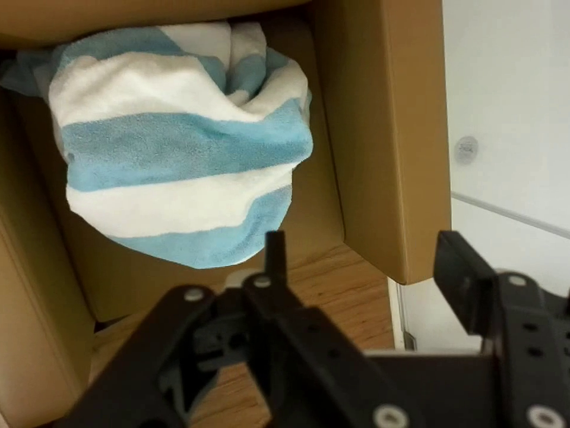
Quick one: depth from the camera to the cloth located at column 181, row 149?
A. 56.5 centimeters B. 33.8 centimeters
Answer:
A
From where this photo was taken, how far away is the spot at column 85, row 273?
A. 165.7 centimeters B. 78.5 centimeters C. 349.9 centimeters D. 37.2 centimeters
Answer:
B
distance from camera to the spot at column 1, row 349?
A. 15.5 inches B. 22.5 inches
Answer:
B
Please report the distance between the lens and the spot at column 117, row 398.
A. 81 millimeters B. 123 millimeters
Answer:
A
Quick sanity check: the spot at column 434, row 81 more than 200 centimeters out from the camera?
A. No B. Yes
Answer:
A
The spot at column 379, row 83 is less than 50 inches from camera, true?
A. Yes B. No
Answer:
A
